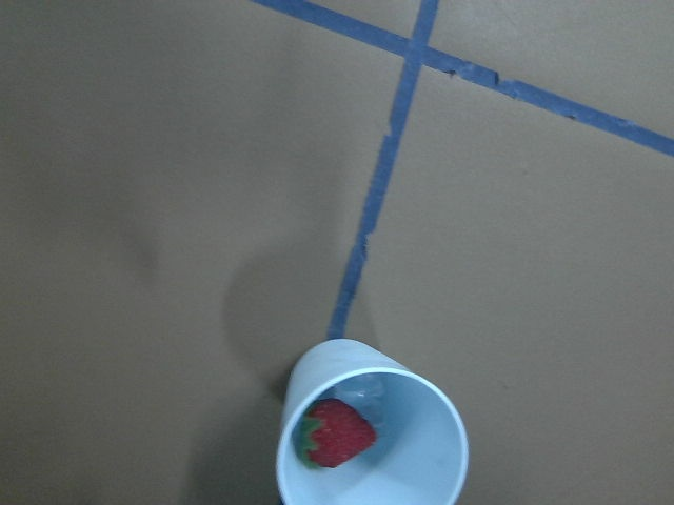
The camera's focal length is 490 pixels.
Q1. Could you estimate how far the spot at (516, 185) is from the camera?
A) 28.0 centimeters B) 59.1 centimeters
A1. A

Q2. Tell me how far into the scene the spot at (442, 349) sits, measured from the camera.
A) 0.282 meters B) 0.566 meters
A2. A

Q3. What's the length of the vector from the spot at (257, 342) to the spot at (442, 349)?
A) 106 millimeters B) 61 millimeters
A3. A

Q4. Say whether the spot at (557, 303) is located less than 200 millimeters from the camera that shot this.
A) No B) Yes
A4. A

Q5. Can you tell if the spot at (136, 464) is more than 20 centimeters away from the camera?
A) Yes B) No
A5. A

